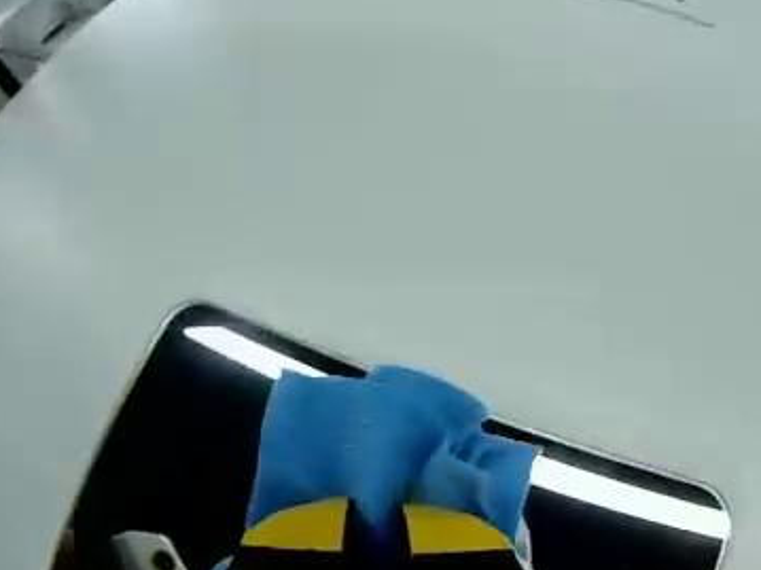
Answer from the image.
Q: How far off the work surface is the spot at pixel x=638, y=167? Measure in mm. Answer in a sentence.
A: Relative to the work surface, the height of the spot at pixel x=638, y=167 is 0 millimeters.
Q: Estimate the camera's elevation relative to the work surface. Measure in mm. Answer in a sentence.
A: The lens's height over the work surface is 146 millimeters.
